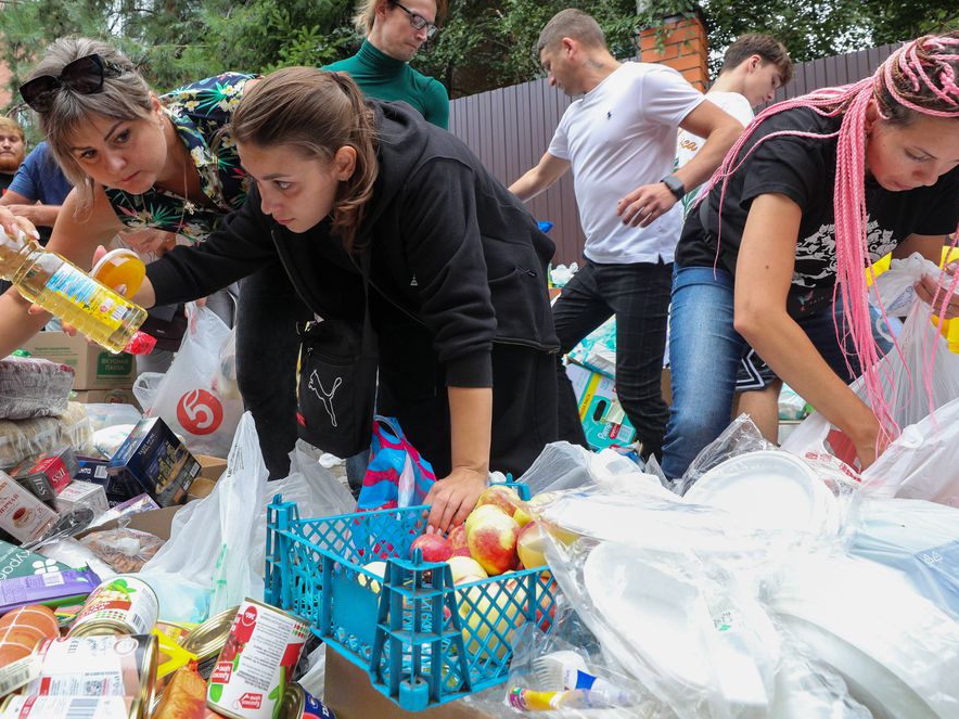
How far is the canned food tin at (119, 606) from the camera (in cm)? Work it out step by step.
Endpoints: (73, 619), (158, 617)
Actual size ≈ 12.4 cm
Size in pixels = √((158 − 73)² + (619 − 617)²) = 85 px
Focal length ≈ 850 px
Distance = focal length × actual size ÷ size in pixels = 850 × 12.4 ÷ 85 = 124.0 cm
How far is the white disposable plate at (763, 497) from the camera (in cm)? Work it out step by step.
Endpoints: (682, 497), (843, 507)
Actual size ≈ 25.9 cm
Size in pixels = √((843 − 682)² + (507 − 497)²) = 161 px
Distance = focal length × actual size ÷ size in pixels = 850 × 25.9 ÷ 161 = 136.7 cm
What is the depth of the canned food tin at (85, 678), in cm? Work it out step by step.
Endpoints: (27, 686), (154, 686)
Actual size ≈ 15.5 cm
Size in pixels = 154 − 27 = 127 px
Distance = focal length × actual size ÷ size in pixels = 850 × 15.5 ÷ 127 = 103.7 cm
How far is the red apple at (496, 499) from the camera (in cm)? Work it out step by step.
Endpoints: (477, 498), (518, 507)
Actual size ≈ 6.8 cm
Size in pixels = √((518 − 477)² + (507 − 498)²) = 42 px
Distance = focal length × actual size ÷ size in pixels = 850 × 6.8 ÷ 42 = 137.6 cm
